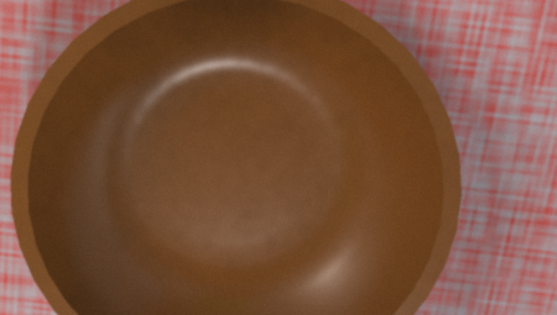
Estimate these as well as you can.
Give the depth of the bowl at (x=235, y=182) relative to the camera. 14.4 centimetres
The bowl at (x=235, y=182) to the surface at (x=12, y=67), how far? 4.8 centimetres
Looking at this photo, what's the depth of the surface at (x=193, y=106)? 13.8 centimetres
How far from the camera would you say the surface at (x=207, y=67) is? 13.6 centimetres
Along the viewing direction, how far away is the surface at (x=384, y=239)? 14.3 centimetres
